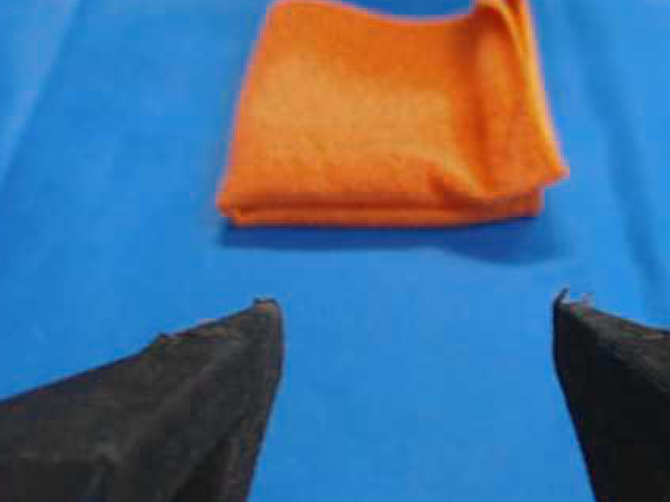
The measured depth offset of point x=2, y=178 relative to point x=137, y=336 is 0.07 m.
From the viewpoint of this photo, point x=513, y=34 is 0.46 m away.
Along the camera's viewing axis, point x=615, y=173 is 0.45 m out.
